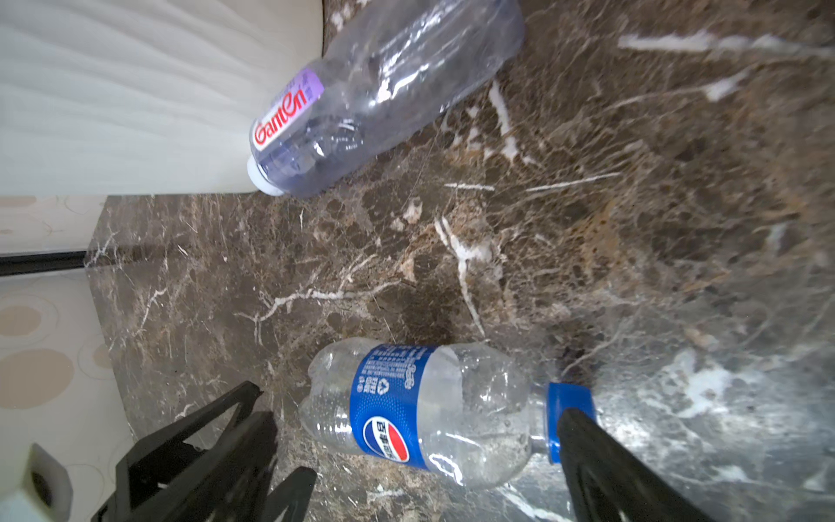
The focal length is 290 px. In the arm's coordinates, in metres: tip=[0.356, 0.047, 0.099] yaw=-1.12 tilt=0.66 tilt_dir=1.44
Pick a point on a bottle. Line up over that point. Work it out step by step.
Bottle: at (445, 410)
Where the gripper would land: (471, 362)
Gap right in the picture ≈ -0.006 m
Gap up in the picture ≈ -0.017 m
Picture right, in the arm's axes = (cos(yaw), sin(yaw)) = (cos(-1.12), sin(-1.12)) = (0.436, -0.900)
Picture up, in the arm's axes = (-sin(yaw), cos(yaw)) = (0.900, 0.436)
Move = gap right * picture right + gap up * picture up = -0.006 * (0.436, -0.900) + (-0.017) * (0.900, 0.436) = (-0.018, -0.002) m
Target = tip + move = (0.356, 0.047) + (-0.018, -0.002) = (0.338, 0.045) m
Length of the move = sqrt((-0.018)^2 + (-0.002)^2) = 0.018 m
Lined up before the move (within 0.02 m)? 0.018 < 0.02, so yes
